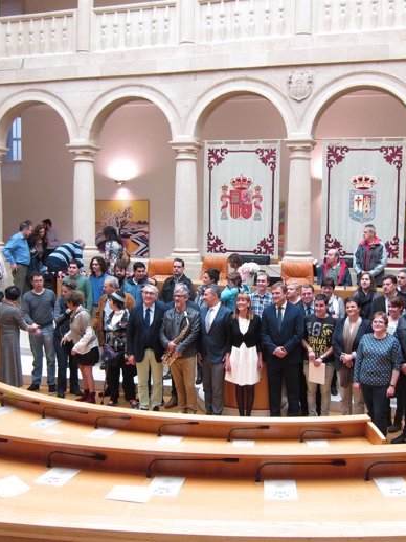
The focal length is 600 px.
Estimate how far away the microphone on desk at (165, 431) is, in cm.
450.8
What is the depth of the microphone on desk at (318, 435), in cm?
449.2
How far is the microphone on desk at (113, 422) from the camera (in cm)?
468.4
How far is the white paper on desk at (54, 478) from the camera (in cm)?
355.3
